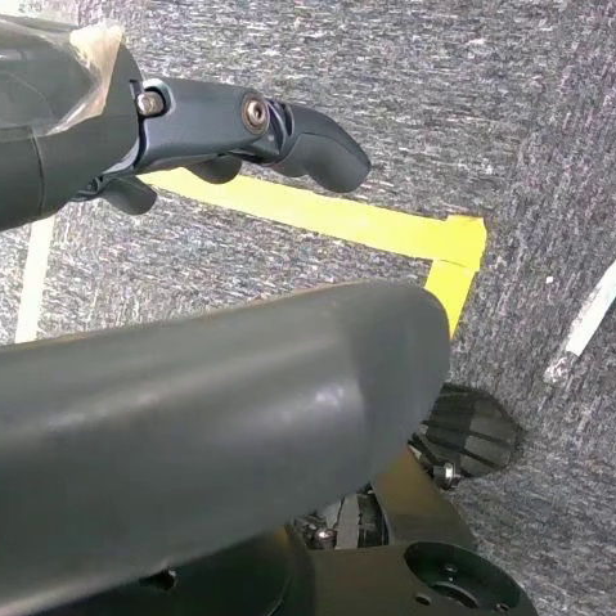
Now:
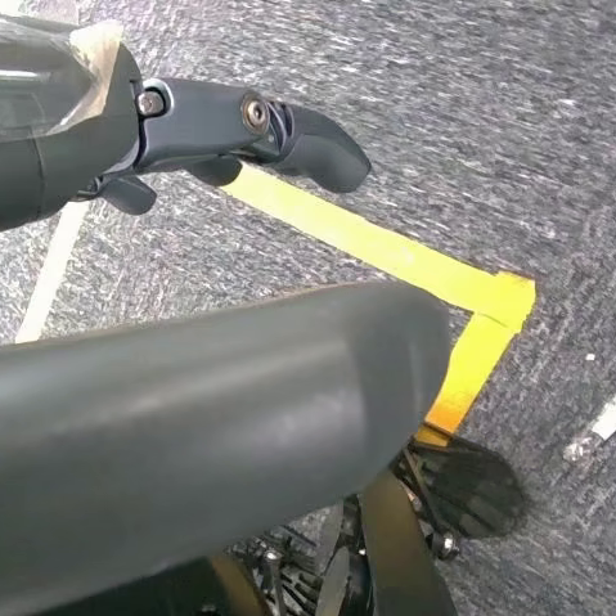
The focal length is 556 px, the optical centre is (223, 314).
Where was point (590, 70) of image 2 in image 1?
[493, 7]
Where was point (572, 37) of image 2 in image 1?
out of view
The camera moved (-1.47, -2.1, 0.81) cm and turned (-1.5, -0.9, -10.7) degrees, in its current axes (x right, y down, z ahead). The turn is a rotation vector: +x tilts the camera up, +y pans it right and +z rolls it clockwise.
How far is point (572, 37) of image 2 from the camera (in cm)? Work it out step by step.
Same point in image 1: out of view, so can't triangulate
Depth by eye: about 37.4 cm
